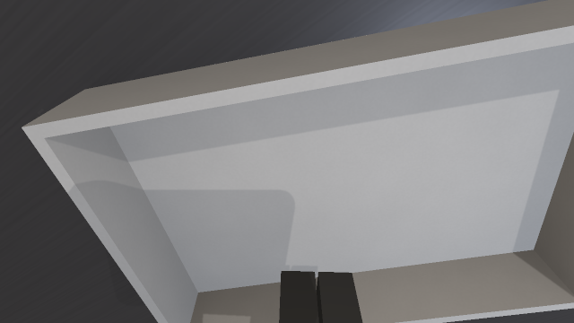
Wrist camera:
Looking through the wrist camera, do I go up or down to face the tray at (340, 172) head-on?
Up.
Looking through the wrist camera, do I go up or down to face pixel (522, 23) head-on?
Up.
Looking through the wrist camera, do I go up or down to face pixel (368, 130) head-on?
Up.
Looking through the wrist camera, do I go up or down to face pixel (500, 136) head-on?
Up.
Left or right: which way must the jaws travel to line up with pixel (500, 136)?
Right.
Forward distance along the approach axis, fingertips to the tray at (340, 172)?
2.2 centimeters.
